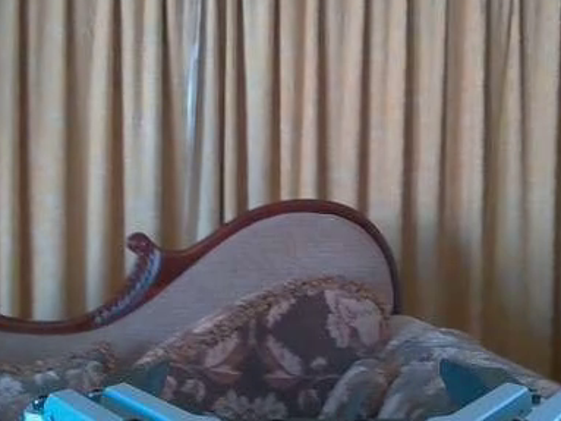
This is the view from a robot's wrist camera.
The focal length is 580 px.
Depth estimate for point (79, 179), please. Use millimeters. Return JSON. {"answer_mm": 2208}
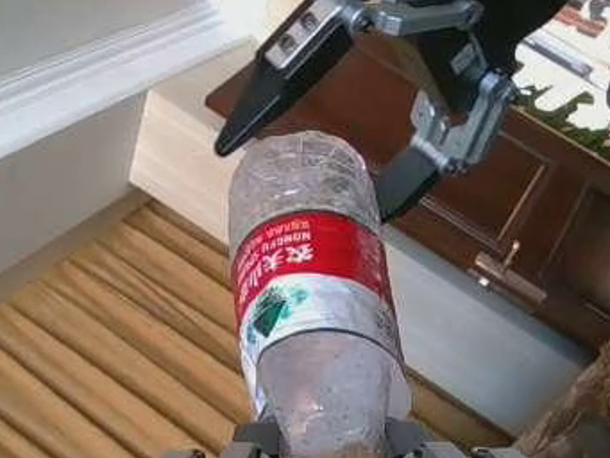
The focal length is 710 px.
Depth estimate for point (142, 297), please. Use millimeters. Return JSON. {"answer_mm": 2913}
